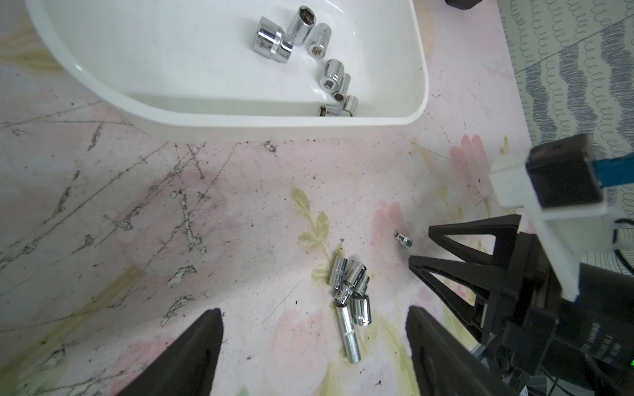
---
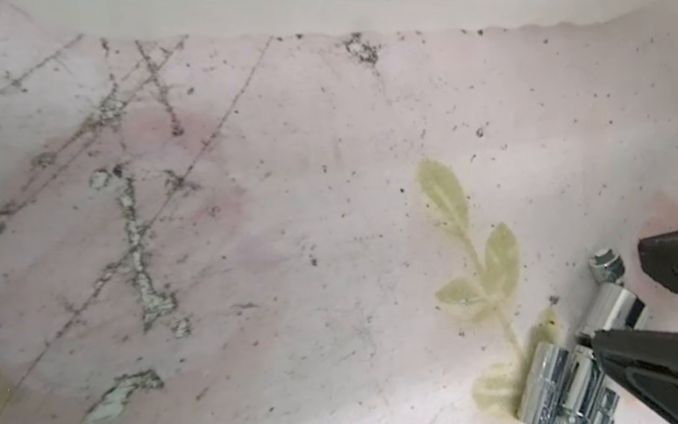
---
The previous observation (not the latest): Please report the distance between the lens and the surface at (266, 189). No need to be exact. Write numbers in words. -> nineteen centimetres
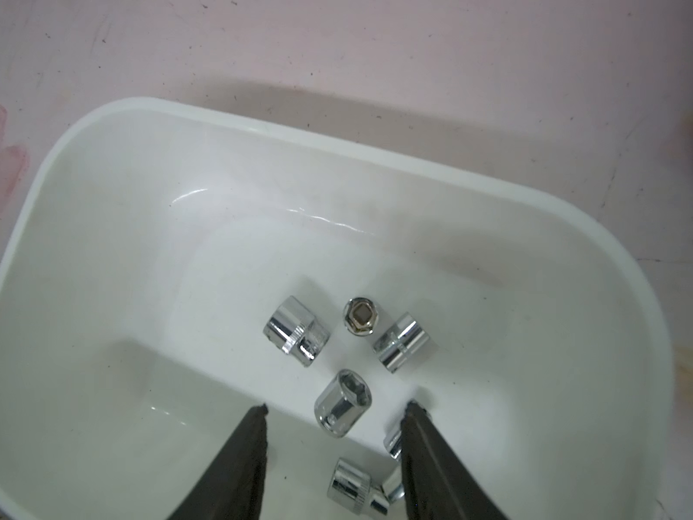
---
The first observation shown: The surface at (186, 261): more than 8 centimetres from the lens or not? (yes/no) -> yes
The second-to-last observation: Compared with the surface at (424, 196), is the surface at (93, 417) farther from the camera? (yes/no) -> no
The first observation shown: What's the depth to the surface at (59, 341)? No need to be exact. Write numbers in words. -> twelve centimetres
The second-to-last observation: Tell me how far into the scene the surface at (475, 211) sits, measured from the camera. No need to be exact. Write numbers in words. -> twenty centimetres
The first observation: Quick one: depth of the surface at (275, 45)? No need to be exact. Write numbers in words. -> nineteen centimetres
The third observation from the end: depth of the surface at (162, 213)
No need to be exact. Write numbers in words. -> fifteen centimetres
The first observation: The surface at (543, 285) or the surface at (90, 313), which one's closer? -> the surface at (90, 313)
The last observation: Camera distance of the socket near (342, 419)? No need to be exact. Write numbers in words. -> fifteen centimetres
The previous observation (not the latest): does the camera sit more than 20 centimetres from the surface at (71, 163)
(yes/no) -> no
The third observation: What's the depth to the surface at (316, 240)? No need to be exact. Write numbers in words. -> seventeen centimetres
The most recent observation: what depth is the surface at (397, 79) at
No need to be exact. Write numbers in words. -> eighteen centimetres
